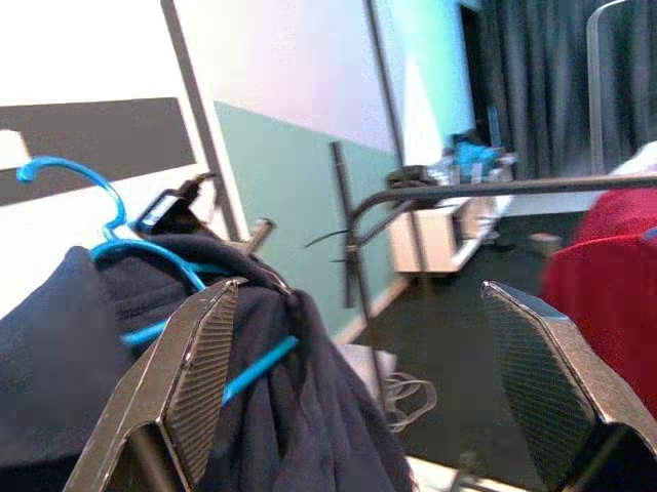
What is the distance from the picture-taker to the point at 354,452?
252 mm

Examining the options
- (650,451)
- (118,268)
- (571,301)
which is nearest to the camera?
(650,451)

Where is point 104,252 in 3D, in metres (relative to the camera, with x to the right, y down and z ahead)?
(-0.136, 0.010, 0.250)

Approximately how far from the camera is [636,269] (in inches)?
20.05

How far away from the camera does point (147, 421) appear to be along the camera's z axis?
0.067m

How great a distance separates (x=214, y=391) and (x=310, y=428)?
0.550 ft

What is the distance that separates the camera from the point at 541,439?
0.081 m

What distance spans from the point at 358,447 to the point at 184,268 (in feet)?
0.525

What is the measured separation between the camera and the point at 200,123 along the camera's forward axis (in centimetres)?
105.9

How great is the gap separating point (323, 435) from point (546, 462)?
0.585 feet

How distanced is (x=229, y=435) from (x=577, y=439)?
8.48 inches

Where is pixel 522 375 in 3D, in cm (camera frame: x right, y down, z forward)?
(4.1, 2.9, 8.7)

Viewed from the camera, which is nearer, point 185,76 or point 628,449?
point 628,449

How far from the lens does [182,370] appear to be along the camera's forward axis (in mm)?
76

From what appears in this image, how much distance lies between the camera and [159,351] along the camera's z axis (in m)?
0.080

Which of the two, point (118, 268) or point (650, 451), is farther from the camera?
point (118, 268)

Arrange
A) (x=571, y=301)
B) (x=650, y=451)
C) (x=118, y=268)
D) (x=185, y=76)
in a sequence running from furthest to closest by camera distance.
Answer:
(x=185, y=76) > (x=571, y=301) > (x=118, y=268) > (x=650, y=451)

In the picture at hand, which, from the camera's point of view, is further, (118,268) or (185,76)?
(185,76)

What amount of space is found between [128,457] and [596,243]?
25.20 inches

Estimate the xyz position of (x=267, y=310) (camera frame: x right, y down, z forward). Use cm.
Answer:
(-4.2, 5.0, 28.5)

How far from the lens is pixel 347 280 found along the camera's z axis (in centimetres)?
73.3

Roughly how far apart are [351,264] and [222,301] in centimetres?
63.3

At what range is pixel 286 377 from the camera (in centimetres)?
27.4
